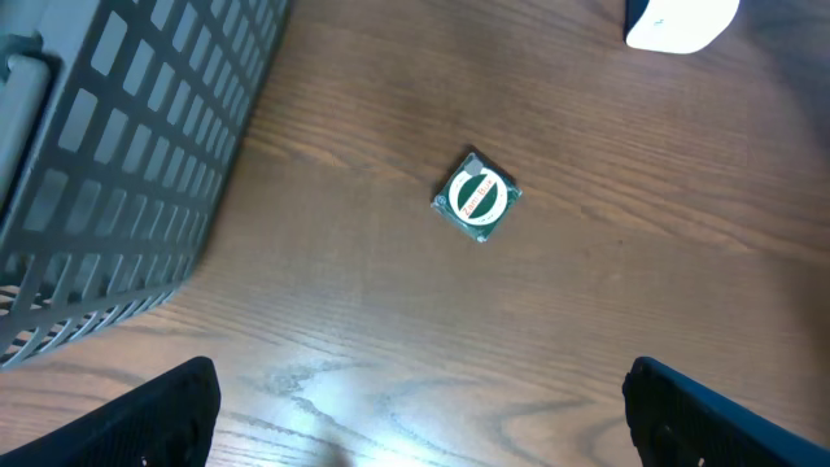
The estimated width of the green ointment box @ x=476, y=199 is 6.4 centimetres.
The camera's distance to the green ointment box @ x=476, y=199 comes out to 40.4 centimetres.
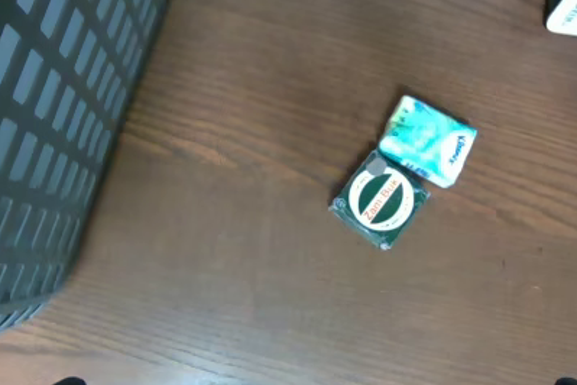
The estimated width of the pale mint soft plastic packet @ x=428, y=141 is 7.3 centimetres.
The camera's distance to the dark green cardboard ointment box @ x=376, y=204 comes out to 40.0 centimetres.
